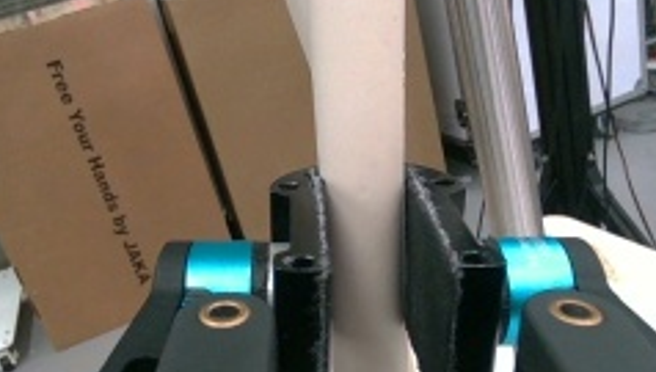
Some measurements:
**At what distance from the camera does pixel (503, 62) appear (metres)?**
Somewhere near 0.198 metres.

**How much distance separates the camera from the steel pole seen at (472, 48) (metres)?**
Looks like 0.198 metres.

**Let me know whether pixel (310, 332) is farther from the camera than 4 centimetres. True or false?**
true

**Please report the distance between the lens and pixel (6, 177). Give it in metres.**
It's roughly 1.580 metres from the lens.

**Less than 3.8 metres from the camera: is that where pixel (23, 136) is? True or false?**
true

